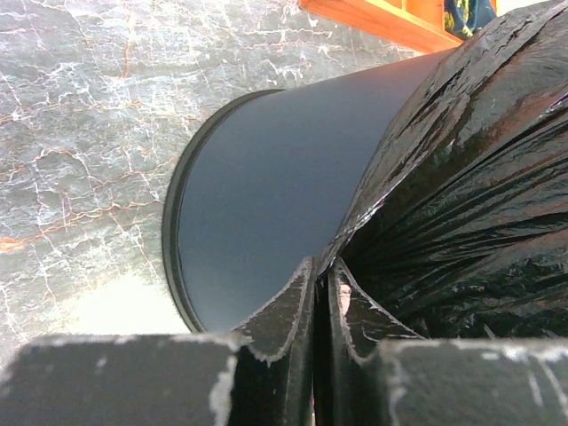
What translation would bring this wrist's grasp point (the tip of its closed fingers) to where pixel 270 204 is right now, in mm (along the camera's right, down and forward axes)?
(-21, -23, 28)

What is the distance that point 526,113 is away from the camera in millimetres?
104

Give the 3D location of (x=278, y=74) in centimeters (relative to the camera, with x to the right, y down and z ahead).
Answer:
(-0.4, -11.3, 31.3)

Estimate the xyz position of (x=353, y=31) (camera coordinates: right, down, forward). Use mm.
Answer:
(69, -179, 372)

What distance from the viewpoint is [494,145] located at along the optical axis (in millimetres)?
107

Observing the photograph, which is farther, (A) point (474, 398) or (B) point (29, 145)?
(B) point (29, 145)

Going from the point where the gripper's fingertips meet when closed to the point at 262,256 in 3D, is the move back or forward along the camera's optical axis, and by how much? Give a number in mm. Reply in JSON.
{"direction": "forward", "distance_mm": 29}

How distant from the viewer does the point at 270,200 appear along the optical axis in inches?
6.99

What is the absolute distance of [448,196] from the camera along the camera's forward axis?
0.112 m

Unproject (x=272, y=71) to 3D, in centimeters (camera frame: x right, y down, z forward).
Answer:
(-0.8, -11.3, 31.0)

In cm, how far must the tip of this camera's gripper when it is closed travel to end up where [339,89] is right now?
8.4

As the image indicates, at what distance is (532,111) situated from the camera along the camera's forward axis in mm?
103

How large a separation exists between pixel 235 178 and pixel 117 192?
0.272ft

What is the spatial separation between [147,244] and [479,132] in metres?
0.206

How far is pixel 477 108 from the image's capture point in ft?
0.376

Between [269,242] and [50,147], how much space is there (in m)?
0.133

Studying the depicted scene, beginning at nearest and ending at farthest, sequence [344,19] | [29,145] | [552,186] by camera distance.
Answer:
[552,186] < [29,145] < [344,19]

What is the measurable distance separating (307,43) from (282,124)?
7.02 inches

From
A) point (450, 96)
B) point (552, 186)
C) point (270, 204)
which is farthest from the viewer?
point (270, 204)

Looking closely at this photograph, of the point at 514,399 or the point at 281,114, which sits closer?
the point at 514,399

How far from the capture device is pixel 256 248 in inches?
7.12

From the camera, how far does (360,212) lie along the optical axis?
13.0 centimetres

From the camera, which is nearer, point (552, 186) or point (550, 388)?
point (550, 388)

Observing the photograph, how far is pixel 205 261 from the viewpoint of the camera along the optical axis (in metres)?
0.217

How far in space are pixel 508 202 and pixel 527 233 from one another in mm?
10

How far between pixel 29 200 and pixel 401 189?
191 mm

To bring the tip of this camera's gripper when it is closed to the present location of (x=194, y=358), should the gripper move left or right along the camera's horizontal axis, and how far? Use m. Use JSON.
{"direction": "left", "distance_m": 0.022}
